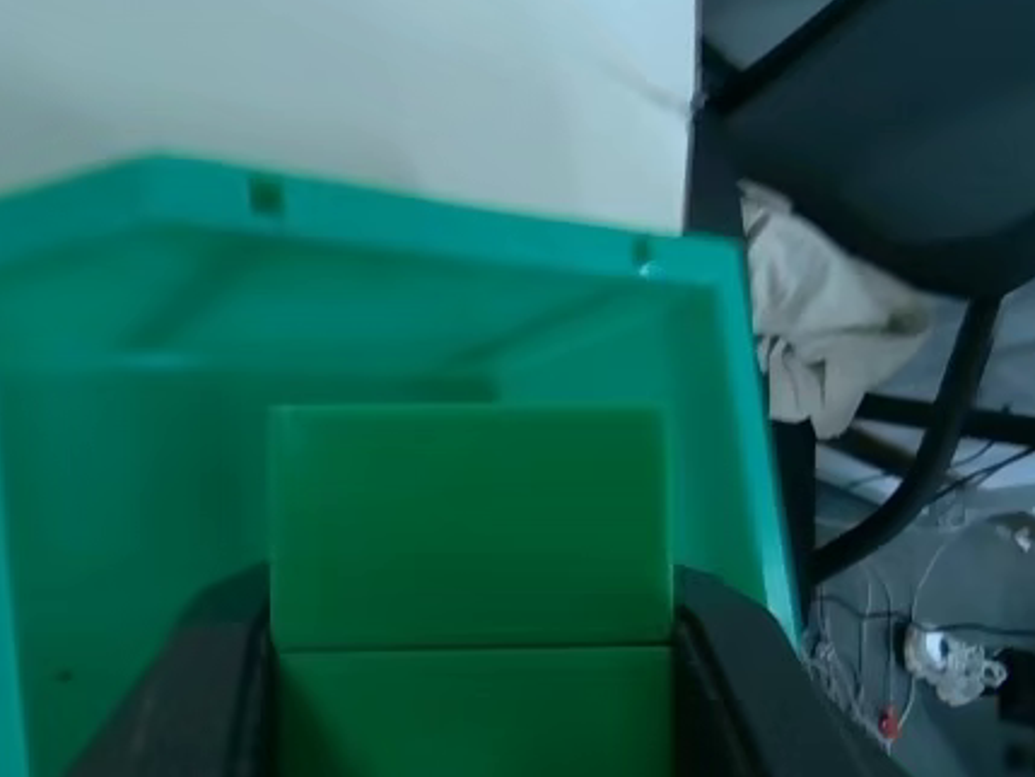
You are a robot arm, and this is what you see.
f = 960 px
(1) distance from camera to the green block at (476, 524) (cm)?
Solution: Close to 7.8 cm.
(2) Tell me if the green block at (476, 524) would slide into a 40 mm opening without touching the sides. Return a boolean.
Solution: true
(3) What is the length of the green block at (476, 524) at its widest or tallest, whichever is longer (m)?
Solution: Roughly 0.032 m at its longest.
